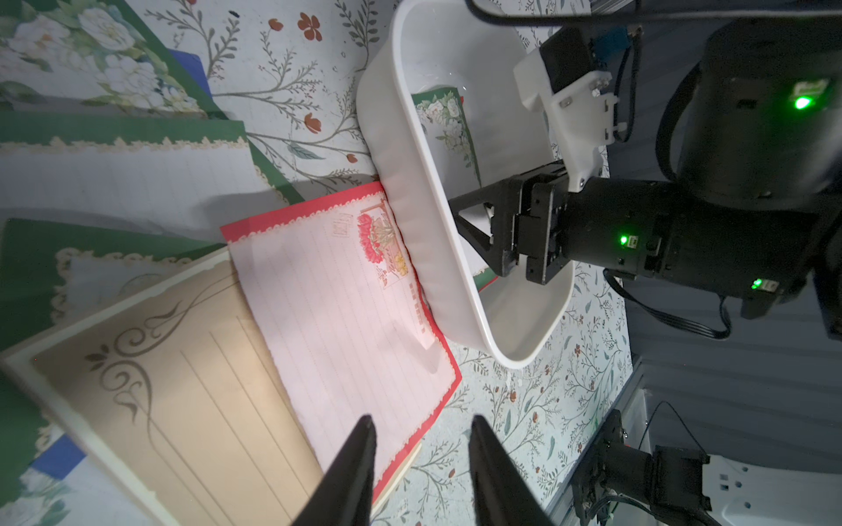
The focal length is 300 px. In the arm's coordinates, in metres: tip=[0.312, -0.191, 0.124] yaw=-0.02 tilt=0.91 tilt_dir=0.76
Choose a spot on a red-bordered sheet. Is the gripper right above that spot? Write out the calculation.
Red-bordered sheet: at (355, 340)
Spot straight below the gripper: (310, 376)
Gap right in the image ≈ 0.029 m
Gap up in the image ≈ 0.016 m
Image right, in the arm's axes = (cos(yaw), sin(yaw)) = (cos(-0.02), sin(-0.02)) = (1.000, -0.020)
Image up, in the arm's axes = (-sin(yaw), cos(yaw)) = (0.020, 1.000)
Move = gap right × image right + gap up × image up = 0.029 × (1.000, -0.020) + 0.016 × (0.020, 1.000) = (0.029, 0.015) m
Target = tip + move = (0.312, -0.191) + (0.029, 0.015) = (0.341, -0.176) m
Distance to move = √(0.029² + 0.015²) = 0.033 m
Lined up (within 0.02 m)? 0.033 ≥ 0.02, so no
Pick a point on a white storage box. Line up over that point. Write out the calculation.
White storage box: at (442, 48)
Spot straight below the gripper: (310, 376)
Gap right in the image ≈ 0.092 m
Gap up in the image ≈ 0.228 m
Image right, in the arm's axes = (cos(yaw), sin(yaw)) = (cos(-0.02), sin(-0.02)) = (1.000, -0.020)
Image up, in the arm's axes = (-sin(yaw), cos(yaw)) = (0.020, 1.000)
Move = gap right × image right + gap up × image up = 0.092 × (1.000, -0.020) + 0.228 × (0.020, 1.000) = (0.097, 0.226) m
Target = tip + move = (0.312, -0.191) + (0.097, 0.226) = (0.409, 0.035) m
Distance to move = √(0.097² + 0.226²) = 0.246 m
Lined up before moving (within 0.02 m)? 0.246 ≥ 0.02, so no
